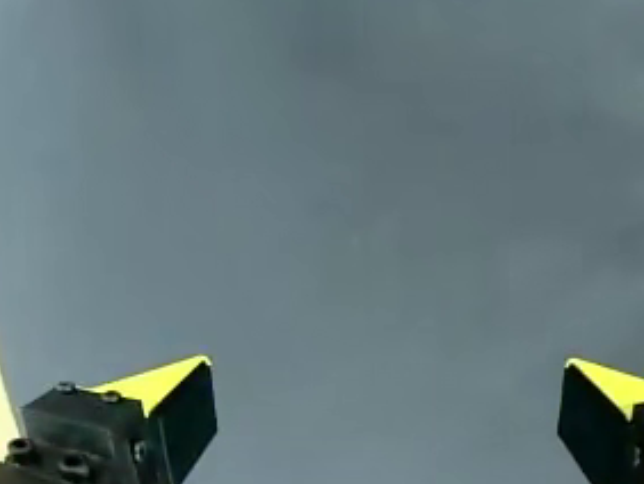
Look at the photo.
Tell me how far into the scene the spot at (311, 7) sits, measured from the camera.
215 mm
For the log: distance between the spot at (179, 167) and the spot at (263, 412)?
126 mm
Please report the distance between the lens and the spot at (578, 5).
193 mm
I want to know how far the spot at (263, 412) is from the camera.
228 mm
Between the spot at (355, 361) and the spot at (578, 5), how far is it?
207 mm
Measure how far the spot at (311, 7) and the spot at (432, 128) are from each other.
85 mm
